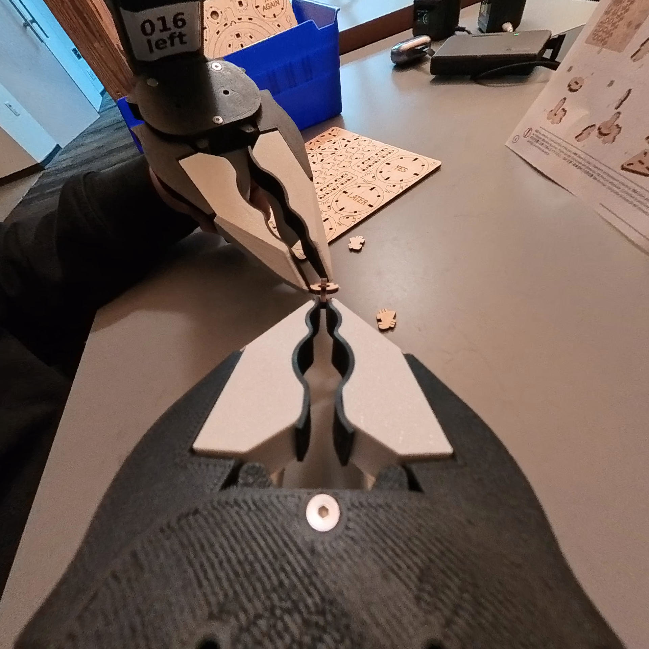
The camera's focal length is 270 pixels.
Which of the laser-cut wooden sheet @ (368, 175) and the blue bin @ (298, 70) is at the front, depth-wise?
The laser-cut wooden sheet
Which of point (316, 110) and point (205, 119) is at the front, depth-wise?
Point (205, 119)
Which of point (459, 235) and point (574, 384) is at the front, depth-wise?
Point (574, 384)
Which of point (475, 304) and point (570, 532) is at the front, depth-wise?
Point (570, 532)
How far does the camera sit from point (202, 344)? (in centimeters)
~22.4 centimeters
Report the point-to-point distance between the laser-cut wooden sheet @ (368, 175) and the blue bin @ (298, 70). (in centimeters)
~18.3 centimeters
